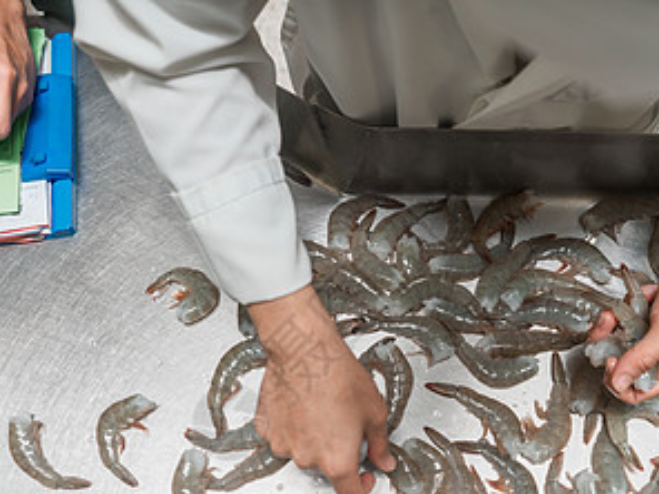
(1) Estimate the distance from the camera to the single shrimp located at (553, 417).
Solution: 91.5 cm
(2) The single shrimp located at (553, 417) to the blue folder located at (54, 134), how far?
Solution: 47.8 cm
